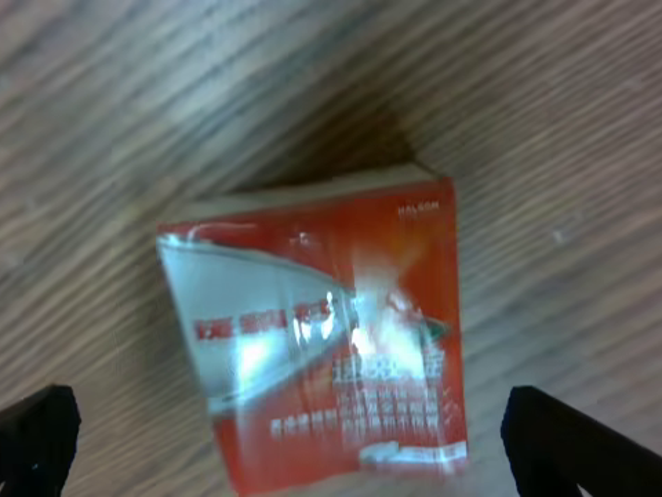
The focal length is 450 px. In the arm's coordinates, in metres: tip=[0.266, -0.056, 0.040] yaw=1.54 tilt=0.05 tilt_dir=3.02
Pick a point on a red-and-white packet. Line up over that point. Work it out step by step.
Red-and-white packet: pixel (313, 280)
Where the gripper would land: (283, 349)
Offset right in the picture ≈ 0.007 m
Offset up in the picture ≈ 0.020 m
Picture right, in the arm's axes = (cos(yaw), sin(yaw)) = (cos(1.54), sin(1.54)) = (0.031, 1.000)
Picture up, in the arm's axes = (-sin(yaw), cos(yaw)) = (-1.000, 0.031)
Move = offset right × picture right + offset up × picture up = 0.007 × (0.031, 1.000) + 0.020 × (-1.000, 0.031) = (-0.020, 0.008) m
Target = tip + move = (0.266, -0.056) + (-0.020, 0.008) = (0.246, -0.048) m
Distance to move = √((-0.020)² + 0.008²) = 0.022 m
Lined up to begin with (within 0.02 m)? 0.022 ≥ 0.02, so no
